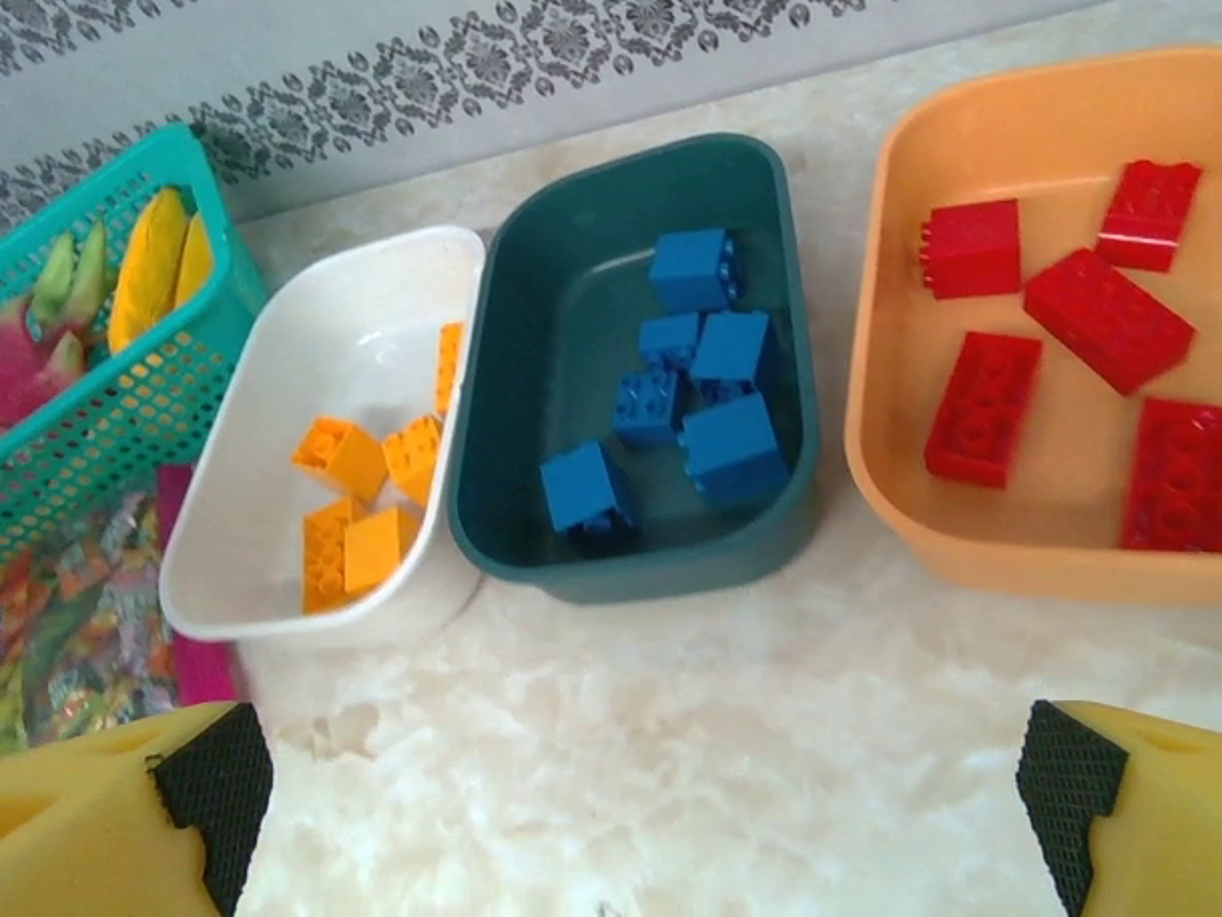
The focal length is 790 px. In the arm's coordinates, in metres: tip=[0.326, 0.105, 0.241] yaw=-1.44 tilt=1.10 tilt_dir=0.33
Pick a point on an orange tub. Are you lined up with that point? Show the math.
Orange tub: pixel (1046, 135)
Where the gripper would land if lowered vertically: (886, 903)
Offset right in the image ≈ 0.137 m
Offset up in the image ≈ 0.313 m
Image right, in the arm's axes = (cos(yaw), sin(yaw)) = (cos(-1.44), sin(-1.44)) = (0.130, -0.991)
Image up, in the arm's axes = (-sin(yaw), cos(yaw)) = (0.991, 0.130)
Move = offset right * image right + offset up * image up = 0.137 * (0.130, -0.991) + 0.313 * (0.991, 0.130) = (0.328, -0.095) m
Target = tip + move = (0.326, 0.105) + (0.328, -0.095) = (0.654, 0.010) m
Length of the move = sqrt(0.328^2 + (-0.095)^2) = 0.341 m
Lined up (within 0.02 m)? 0.341 >= 0.02, so no
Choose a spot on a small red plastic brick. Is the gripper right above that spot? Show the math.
Small red plastic brick: pixel (974, 436)
Where the gripper would land if lowered vertically: (886, 903)
Offset right in the image ≈ 0.068 m
Offset up in the image ≈ 0.165 m
Image right, in the arm's axes = (cos(yaw), sin(yaw)) = (cos(-1.44), sin(-1.44)) = (0.130, -0.991)
Image up, in the arm's axes = (-sin(yaw), cos(yaw)) = (0.991, 0.130)
Move = offset right * image right + offset up * image up = 0.068 * (0.130, -0.991) + 0.165 * (0.991, 0.130) = (0.172, -0.046) m
Target = tip + move = (0.326, 0.105) + (0.172, -0.046) = (0.498, 0.059) m
Length of the move = sqrt(0.172^2 + (-0.046)^2) = 0.178 m
Lined up (within 0.02 m)? 0.178 >= 0.02, so no
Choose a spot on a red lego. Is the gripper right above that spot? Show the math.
Red lego: pixel (1152, 199)
Where the gripper would land if lowered vertically: (886, 903)
Offset right in the image ≈ 0.169 m
Offset up in the image ≈ 0.266 m
Image right, in the arm's axes = (cos(yaw), sin(yaw)) = (cos(-1.44), sin(-1.44)) = (0.130, -0.991)
Image up, in the arm's axes = (-sin(yaw), cos(yaw)) = (0.991, 0.130)
Move = offset right * image right + offset up * image up = 0.169 * (0.130, -0.991) + 0.266 * (0.991, 0.130) = (0.286, -0.133) m
Target = tip + move = (0.326, 0.105) + (0.286, -0.133) = (0.612, -0.028) m
Length of the move = sqrt(0.286^2 + (-0.133)^2) = 0.315 m
Lined up (within 0.02 m)? 0.315 >= 0.02, so no
